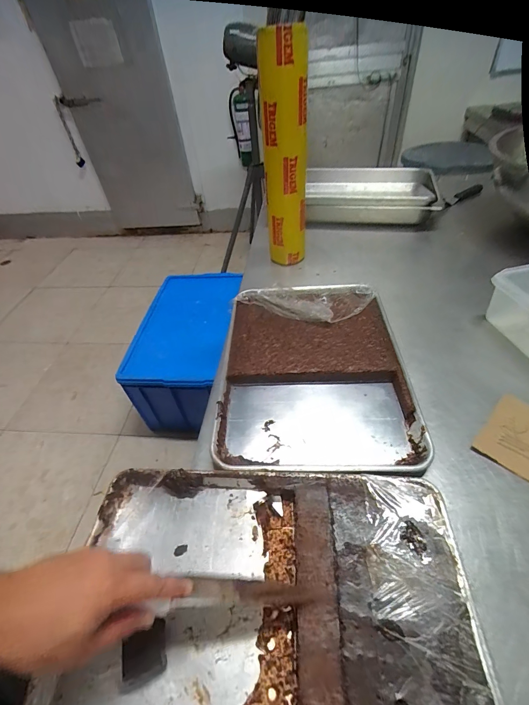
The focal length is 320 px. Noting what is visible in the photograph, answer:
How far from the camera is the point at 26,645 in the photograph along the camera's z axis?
246mm

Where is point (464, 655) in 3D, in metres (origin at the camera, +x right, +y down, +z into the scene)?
(0.192, 0.291, 0.310)

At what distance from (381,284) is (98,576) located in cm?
75.5

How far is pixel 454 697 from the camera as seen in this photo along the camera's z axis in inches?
11.49

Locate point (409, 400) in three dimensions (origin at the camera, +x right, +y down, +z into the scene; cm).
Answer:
(23.6, 7.8, 52.7)

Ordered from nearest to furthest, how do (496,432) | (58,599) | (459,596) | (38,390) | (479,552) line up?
(58,599)
(459,596)
(479,552)
(496,432)
(38,390)

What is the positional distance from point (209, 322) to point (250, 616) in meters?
1.172

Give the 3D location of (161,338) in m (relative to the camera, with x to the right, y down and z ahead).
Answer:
(-0.451, -0.062, 1.415)

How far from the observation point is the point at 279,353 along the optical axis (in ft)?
2.036

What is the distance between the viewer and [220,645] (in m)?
0.354

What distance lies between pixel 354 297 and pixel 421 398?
0.276 metres

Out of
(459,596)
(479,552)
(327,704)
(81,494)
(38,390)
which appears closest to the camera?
(327,704)

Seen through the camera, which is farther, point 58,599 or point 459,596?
point 459,596

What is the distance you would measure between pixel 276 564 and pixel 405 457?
0.775 feet

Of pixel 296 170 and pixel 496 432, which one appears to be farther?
pixel 296 170

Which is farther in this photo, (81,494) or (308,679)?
(81,494)

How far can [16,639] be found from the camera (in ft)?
0.807

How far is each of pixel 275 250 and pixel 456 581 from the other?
0.773 metres

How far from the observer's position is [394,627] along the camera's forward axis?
330mm

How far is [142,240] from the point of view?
251.7 cm

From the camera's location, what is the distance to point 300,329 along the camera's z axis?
66.3cm

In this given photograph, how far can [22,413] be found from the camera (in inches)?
60.69

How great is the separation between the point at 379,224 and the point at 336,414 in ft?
2.377
